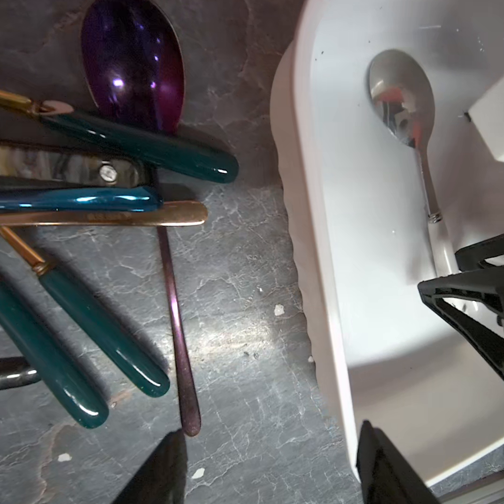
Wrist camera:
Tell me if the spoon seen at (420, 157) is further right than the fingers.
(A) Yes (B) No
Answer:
A
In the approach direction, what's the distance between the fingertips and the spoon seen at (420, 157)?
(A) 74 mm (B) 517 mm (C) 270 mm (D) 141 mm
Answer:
D
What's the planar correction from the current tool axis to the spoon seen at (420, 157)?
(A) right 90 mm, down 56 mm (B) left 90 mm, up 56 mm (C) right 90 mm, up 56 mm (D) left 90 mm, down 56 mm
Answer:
C
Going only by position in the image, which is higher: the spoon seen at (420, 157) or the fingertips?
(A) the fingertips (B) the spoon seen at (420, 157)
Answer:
B
